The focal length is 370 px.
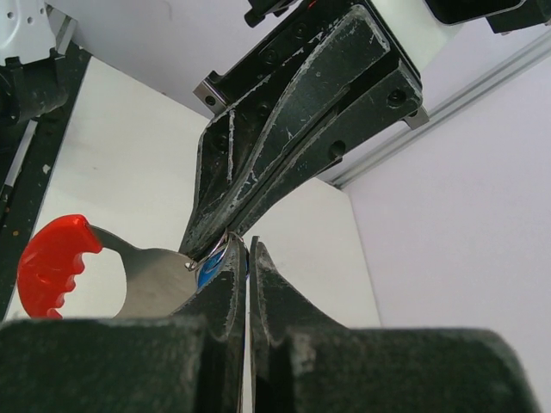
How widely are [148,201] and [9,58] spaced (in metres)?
0.270

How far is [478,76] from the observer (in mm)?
826

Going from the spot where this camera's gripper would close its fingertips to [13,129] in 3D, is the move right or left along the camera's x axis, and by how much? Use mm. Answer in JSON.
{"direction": "left", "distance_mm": 300}

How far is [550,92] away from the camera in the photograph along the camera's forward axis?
73.2 centimetres

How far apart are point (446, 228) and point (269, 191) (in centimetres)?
73.8

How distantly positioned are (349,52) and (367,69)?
0.014 meters

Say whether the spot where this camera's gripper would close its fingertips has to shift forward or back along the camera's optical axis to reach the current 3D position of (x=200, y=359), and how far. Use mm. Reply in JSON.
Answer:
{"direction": "back", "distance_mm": 115}

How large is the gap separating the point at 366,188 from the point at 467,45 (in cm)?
39.1

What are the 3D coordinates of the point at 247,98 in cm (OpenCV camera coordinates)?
(-1.4, -5.4, 18.4)

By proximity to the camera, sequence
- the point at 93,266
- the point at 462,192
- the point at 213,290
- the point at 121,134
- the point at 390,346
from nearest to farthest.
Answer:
the point at 390,346
the point at 213,290
the point at 93,266
the point at 121,134
the point at 462,192

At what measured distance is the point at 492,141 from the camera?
78.4cm

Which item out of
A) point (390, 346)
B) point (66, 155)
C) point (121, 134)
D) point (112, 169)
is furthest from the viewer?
point (121, 134)

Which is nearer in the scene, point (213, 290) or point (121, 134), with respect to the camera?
point (213, 290)

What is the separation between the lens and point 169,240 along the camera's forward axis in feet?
1.791

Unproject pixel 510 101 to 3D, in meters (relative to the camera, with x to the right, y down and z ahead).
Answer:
(0.479, -0.216, 0.785)

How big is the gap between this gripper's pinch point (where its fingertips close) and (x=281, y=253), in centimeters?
57.2

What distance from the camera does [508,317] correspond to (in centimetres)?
66.7

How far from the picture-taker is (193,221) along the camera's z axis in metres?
0.166

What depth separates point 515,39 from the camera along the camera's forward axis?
76.2cm

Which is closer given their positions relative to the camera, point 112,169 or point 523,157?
point 112,169

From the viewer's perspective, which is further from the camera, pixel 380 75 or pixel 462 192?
pixel 462 192

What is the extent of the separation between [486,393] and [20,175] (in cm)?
53.6

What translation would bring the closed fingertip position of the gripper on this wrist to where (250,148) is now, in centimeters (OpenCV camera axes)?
(-0.1, -4.5, 3.0)

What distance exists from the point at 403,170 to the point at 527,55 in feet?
1.081

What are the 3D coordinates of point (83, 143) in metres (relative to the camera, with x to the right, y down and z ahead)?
(-0.282, -0.093, 0.524)

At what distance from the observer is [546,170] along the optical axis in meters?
0.695

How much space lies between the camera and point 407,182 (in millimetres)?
910
